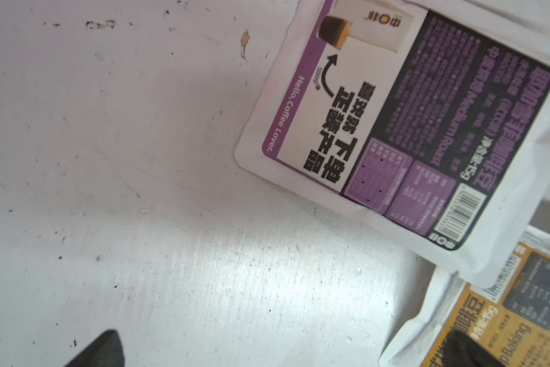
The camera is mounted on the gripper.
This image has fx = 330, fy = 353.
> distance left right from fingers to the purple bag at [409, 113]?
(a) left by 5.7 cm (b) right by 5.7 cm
(b) right by 5.7 cm
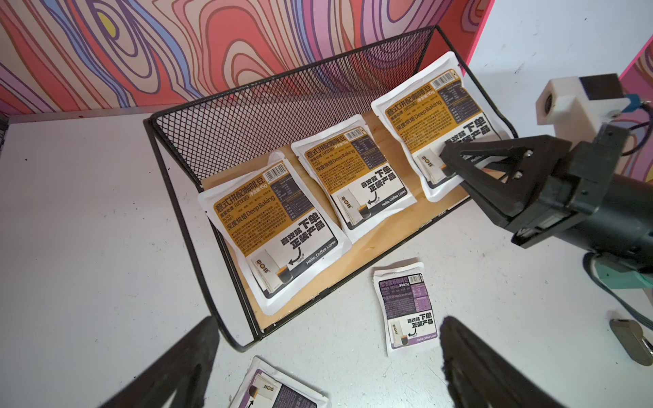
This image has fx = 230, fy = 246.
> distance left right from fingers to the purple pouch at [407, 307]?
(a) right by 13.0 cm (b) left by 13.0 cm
(a) right by 13.0 cm
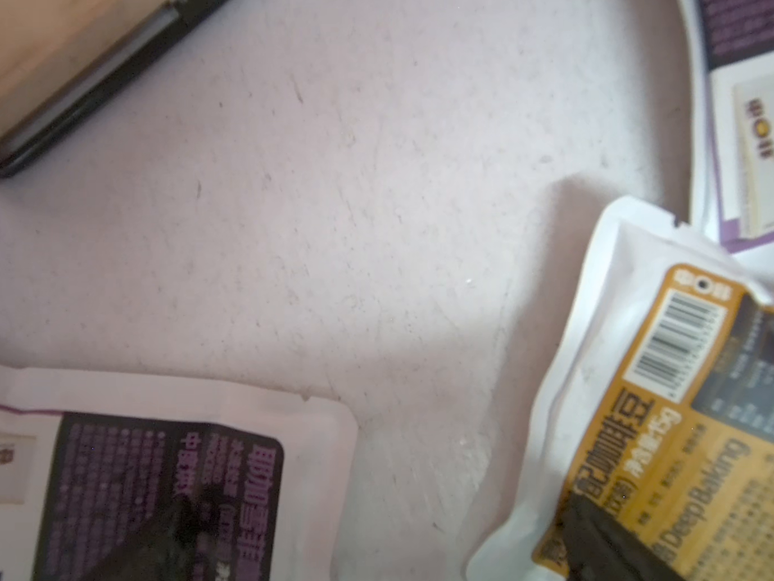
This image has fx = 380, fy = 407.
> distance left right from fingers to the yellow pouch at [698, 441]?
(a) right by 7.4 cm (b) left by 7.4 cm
(a) right by 7.4 cm
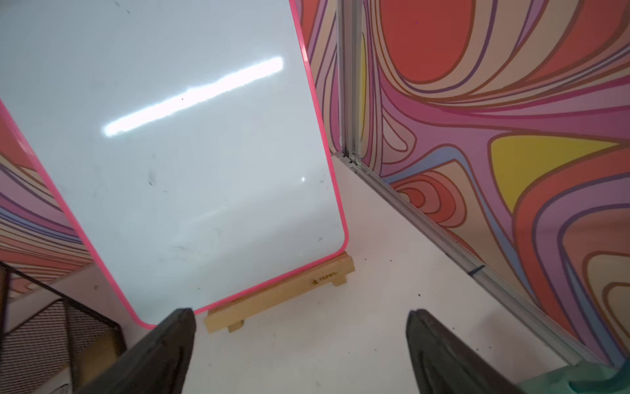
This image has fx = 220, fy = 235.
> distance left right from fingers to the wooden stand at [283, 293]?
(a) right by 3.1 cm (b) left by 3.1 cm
(b) left by 3.1 cm
